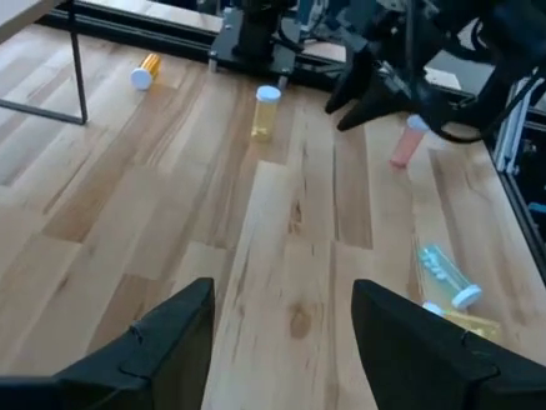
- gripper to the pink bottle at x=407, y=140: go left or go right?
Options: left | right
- right
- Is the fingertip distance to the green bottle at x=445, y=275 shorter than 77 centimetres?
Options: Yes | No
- Yes
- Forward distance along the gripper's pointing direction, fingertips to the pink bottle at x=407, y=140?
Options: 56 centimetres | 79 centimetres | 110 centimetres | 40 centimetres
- 40 centimetres
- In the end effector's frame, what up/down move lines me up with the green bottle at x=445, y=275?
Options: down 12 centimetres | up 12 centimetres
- down 12 centimetres
